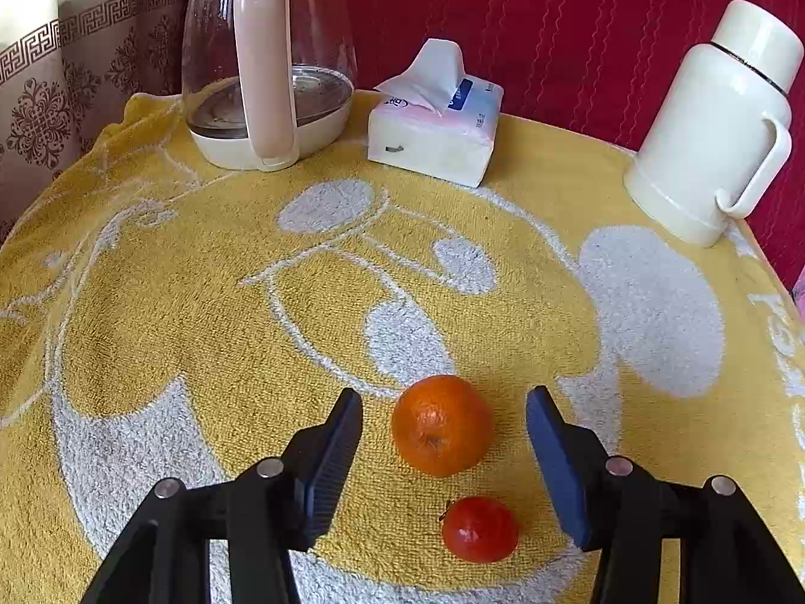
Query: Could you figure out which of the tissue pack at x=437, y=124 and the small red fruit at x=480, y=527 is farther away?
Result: The tissue pack
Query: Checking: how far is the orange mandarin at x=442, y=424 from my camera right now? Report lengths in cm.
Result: Approximately 12.5 centimeters
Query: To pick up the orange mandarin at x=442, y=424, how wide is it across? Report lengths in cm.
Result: Approximately 3.9 centimeters
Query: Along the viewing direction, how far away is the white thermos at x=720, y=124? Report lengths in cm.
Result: Approximately 22.1 centimeters
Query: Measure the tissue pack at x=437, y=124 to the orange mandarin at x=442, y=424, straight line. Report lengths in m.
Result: Approximately 0.205 meters
